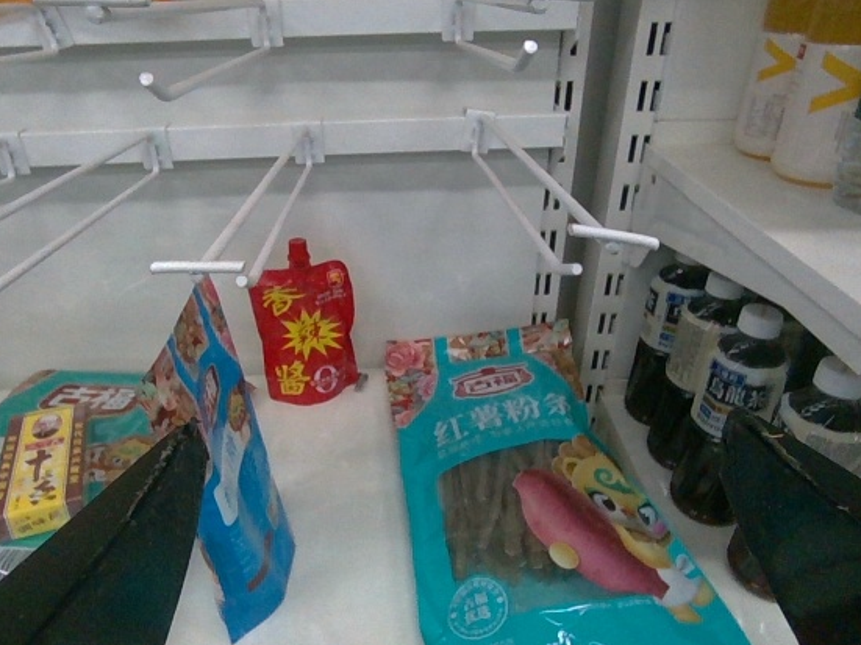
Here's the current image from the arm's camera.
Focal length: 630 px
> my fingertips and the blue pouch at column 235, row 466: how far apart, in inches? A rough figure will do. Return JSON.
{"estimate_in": 13}
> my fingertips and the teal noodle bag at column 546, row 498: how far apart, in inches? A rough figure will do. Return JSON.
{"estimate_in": 15}
